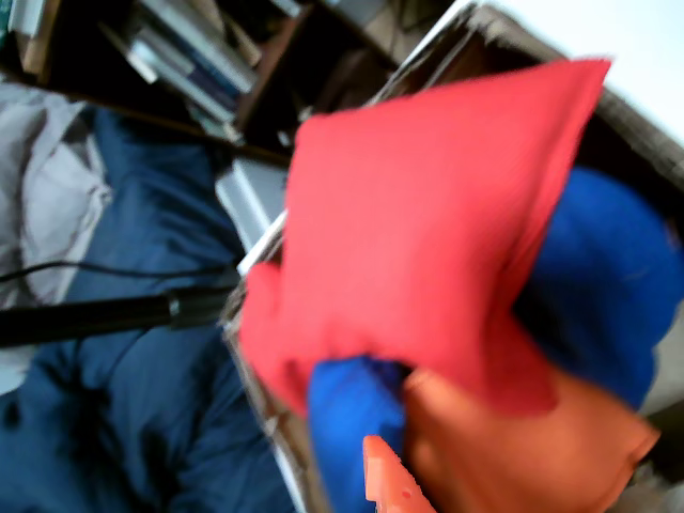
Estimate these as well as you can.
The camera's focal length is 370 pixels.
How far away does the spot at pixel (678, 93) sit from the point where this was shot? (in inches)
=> The depth is 6in.
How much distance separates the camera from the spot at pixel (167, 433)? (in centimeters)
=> Depth: 39cm.
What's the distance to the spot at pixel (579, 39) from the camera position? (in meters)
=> The camera is 0.17m from the spot at pixel (579, 39).
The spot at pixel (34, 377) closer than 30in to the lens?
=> Yes
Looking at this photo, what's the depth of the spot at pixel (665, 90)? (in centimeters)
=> The camera is 15cm from the spot at pixel (665, 90).
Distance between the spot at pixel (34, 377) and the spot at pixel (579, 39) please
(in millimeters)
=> I get 616mm.
